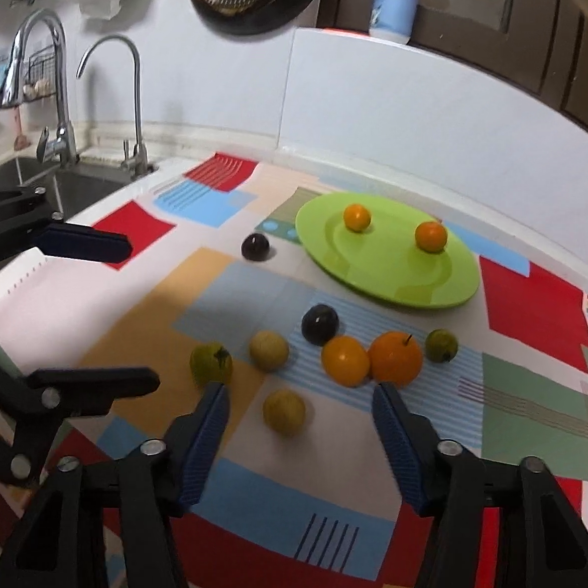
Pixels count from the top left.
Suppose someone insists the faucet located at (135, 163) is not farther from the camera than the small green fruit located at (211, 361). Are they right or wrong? wrong
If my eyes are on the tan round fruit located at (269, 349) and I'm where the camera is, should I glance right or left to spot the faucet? left
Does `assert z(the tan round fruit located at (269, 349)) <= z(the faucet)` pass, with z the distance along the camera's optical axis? yes
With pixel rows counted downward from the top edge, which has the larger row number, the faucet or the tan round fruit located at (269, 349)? the tan round fruit
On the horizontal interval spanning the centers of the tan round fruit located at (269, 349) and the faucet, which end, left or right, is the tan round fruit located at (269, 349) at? right
